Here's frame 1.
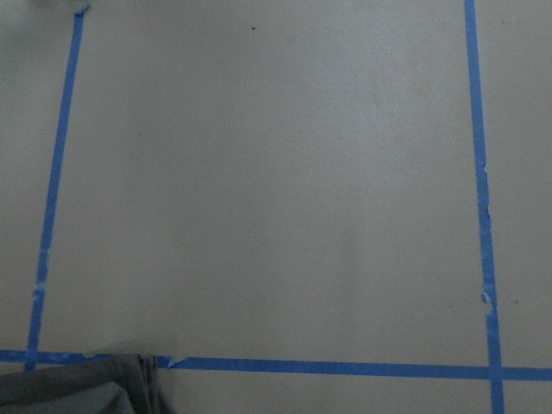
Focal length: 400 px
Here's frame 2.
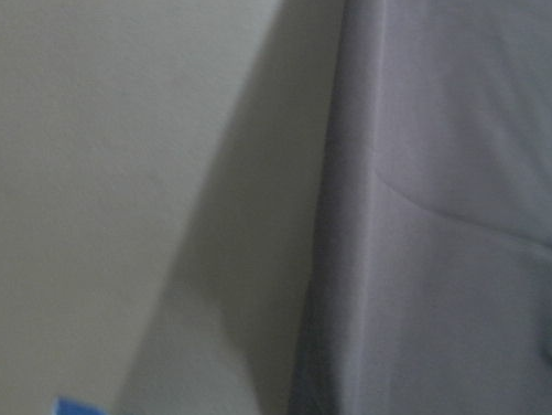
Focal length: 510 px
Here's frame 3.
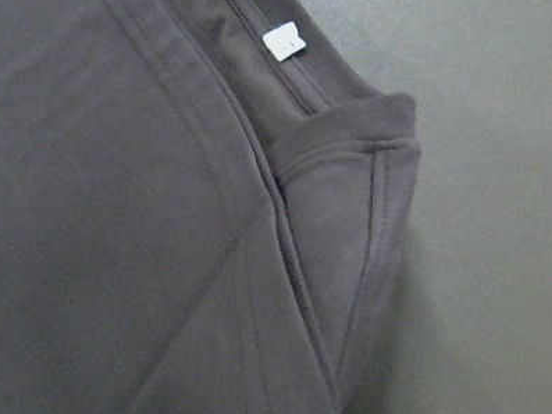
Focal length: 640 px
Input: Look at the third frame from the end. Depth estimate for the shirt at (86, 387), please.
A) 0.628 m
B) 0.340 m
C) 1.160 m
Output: B
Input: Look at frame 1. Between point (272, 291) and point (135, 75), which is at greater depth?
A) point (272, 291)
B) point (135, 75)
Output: B
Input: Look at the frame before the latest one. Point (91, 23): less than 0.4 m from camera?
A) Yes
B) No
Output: A
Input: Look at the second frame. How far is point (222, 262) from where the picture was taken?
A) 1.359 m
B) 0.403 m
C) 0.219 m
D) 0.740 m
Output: C
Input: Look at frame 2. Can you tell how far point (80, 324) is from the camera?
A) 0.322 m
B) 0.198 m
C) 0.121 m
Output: B
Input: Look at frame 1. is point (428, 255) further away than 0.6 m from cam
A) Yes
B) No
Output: B
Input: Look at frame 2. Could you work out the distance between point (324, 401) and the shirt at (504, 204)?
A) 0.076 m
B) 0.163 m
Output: B
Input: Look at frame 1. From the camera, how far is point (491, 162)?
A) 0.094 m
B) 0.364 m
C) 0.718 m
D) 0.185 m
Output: B
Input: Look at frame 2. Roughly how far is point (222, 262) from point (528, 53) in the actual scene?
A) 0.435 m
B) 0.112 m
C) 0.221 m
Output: C
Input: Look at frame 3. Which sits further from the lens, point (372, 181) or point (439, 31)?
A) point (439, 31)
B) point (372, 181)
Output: A
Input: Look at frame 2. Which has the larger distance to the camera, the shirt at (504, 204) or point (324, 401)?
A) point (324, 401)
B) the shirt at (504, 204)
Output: B
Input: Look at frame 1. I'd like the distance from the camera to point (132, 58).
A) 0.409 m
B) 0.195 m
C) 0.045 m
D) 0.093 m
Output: A
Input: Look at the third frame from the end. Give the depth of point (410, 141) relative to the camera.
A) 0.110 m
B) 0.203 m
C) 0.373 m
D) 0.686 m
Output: C
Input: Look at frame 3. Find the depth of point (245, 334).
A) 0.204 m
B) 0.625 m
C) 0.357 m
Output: A
